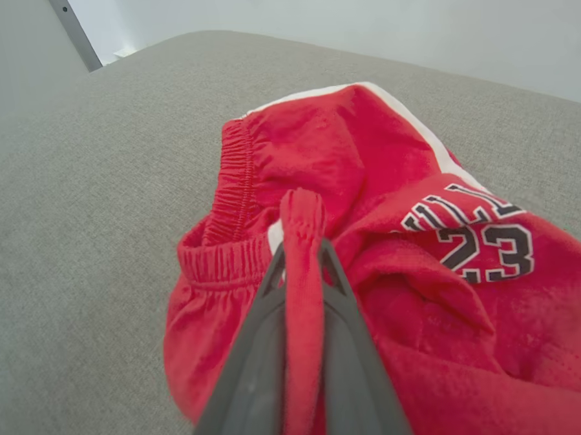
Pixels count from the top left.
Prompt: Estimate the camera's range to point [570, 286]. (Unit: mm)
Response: 114 mm

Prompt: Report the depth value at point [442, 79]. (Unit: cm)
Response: 29.4 cm

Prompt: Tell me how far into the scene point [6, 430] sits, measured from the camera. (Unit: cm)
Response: 15.4 cm

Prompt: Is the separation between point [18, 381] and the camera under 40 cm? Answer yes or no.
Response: yes

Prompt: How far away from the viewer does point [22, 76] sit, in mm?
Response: 888 mm

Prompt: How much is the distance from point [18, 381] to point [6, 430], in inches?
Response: 1.0 in

